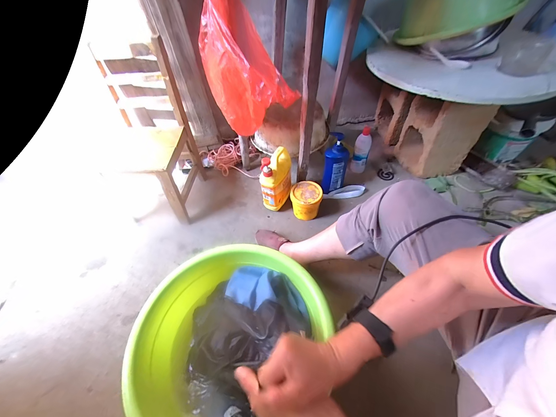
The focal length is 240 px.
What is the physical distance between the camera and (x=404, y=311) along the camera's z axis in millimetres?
305

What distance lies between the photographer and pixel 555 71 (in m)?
0.616

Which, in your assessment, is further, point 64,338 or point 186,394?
point 64,338

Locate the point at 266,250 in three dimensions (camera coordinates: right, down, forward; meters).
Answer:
(-0.030, 0.109, 0.616)

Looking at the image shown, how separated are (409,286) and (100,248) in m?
0.975

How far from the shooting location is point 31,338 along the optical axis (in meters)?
0.680

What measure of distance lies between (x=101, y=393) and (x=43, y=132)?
0.862 meters

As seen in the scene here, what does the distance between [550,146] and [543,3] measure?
55.8 cm

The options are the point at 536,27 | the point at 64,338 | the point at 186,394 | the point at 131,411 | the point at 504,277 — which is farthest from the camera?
the point at 536,27

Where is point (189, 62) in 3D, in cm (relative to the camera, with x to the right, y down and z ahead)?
(-31.7, -52.3, 84.6)

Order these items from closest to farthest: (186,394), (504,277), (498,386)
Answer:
(504,277) < (498,386) < (186,394)

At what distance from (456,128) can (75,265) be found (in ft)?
4.526

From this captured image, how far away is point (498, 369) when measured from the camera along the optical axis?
290 mm

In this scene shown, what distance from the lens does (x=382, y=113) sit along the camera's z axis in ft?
3.666

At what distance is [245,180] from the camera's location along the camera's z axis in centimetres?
105.0

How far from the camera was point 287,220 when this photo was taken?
901mm

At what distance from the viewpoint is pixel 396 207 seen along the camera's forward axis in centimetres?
42.9

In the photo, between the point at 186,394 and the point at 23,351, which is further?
the point at 23,351

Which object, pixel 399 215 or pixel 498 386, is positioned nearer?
pixel 498 386

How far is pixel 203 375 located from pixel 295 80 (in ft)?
3.574

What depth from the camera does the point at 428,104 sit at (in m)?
0.838

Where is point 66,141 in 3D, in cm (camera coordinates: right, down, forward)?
(-78.7, -25.0, 87.9)

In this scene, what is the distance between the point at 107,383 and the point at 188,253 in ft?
1.282
